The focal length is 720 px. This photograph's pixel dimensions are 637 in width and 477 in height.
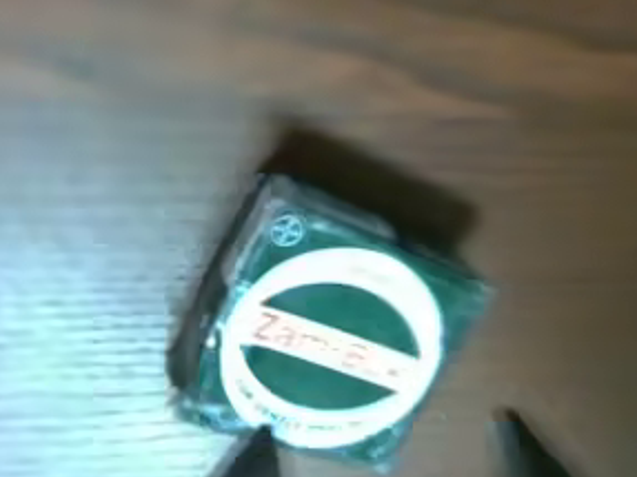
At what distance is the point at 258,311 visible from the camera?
0.17m

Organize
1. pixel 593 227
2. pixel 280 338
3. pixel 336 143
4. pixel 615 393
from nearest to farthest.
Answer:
pixel 280 338 < pixel 336 143 < pixel 593 227 < pixel 615 393

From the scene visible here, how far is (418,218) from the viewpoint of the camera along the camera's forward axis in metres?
0.21

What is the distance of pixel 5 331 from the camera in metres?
0.20

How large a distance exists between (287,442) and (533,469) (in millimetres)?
118

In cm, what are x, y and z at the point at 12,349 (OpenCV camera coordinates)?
(-8.3, 3.0, 20.4)

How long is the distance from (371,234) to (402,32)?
0.186 feet

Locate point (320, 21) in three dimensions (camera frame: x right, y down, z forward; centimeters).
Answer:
(0.1, -5.7, 18.6)

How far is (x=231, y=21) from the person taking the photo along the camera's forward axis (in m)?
0.18

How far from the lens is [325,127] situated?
196 millimetres

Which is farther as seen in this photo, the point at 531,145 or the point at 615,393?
the point at 615,393

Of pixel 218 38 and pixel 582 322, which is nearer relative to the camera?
pixel 218 38

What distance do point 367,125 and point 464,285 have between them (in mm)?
51

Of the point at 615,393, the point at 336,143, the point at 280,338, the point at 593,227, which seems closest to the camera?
the point at 280,338

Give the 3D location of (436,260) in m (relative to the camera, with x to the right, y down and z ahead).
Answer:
(0.030, 0.005, 0.182)

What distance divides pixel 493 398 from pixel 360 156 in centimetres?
9.7

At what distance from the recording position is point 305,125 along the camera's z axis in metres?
0.20

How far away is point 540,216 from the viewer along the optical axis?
216mm

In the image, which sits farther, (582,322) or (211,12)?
(582,322)

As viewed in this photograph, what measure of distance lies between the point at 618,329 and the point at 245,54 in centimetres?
15.2

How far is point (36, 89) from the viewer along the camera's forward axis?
18.1cm

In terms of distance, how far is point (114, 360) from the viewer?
0.21 meters

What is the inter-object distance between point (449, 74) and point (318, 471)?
132mm
